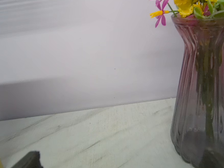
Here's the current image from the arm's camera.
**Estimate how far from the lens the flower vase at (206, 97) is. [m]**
approx. 0.240 meters

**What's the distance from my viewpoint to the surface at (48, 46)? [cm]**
approx. 41.7 centimeters

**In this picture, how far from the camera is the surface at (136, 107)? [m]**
approx. 0.436 meters

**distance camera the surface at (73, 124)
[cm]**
approx. 41.1 centimeters

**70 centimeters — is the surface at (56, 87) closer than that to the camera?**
yes

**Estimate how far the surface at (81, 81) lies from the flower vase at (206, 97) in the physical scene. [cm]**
approx. 30.3 centimeters

